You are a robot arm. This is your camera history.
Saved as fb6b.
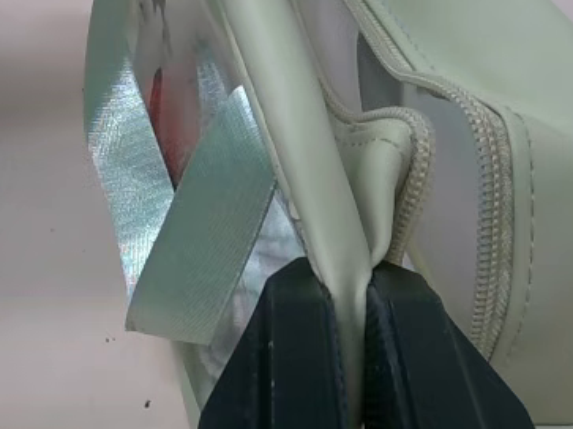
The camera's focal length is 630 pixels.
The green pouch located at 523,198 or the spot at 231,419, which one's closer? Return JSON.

{"value": "spot at 231,419"}

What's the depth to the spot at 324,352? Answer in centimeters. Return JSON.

{"value_cm": 7.0}

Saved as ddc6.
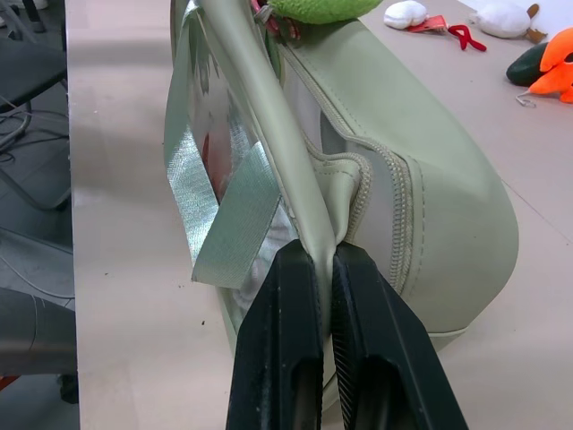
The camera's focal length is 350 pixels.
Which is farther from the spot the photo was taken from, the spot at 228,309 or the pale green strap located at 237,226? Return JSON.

{"value": "spot at 228,309"}

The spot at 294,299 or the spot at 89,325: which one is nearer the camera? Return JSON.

{"value": "spot at 294,299"}

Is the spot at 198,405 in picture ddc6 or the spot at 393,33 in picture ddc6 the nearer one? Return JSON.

{"value": "spot at 198,405 in picture ddc6"}

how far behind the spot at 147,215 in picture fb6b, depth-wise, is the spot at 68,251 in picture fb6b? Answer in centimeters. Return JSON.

{"value_cm": 7.7}

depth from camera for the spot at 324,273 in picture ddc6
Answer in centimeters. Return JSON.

{"value_cm": 8.1}

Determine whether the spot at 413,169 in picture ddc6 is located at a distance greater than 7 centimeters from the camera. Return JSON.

{"value": true}

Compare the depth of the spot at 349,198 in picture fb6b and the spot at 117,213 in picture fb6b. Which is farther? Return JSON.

{"value": "spot at 117,213 in picture fb6b"}

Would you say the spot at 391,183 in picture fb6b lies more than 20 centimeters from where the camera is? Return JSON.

{"value": false}

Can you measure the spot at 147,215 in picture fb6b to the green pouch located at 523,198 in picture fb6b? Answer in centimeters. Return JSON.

{"value_cm": 11.9}

